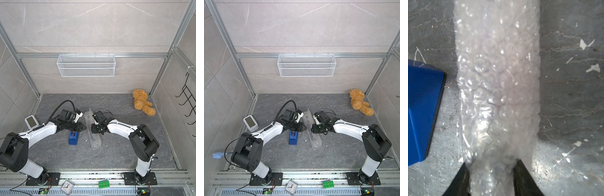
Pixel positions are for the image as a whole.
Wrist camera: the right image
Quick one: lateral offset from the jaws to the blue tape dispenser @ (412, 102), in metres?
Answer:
Left 0.104 m.
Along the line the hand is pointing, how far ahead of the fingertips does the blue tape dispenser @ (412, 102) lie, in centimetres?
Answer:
Roughly 5.6 cm.
